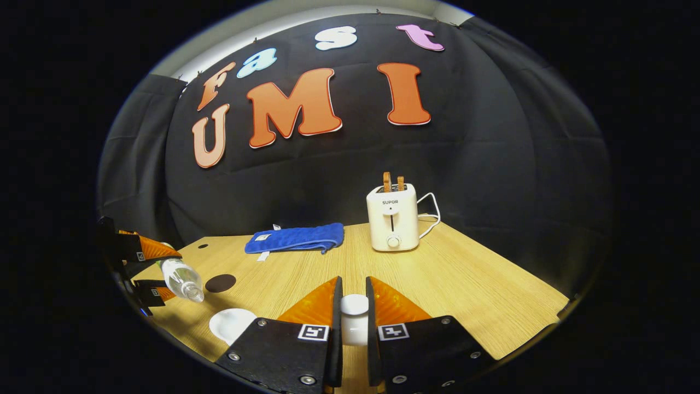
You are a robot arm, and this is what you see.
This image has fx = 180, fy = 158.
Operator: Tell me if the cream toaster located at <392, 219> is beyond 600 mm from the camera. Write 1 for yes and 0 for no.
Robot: 0
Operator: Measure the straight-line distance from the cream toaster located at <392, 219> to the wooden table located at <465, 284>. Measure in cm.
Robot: 22.0 cm.
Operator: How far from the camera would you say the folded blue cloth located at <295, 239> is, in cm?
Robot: 51.3 cm.
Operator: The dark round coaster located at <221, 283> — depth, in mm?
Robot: 302 mm.
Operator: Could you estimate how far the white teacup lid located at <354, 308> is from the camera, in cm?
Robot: 10.1 cm.
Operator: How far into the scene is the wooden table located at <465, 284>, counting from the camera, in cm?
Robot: 21.5 cm.
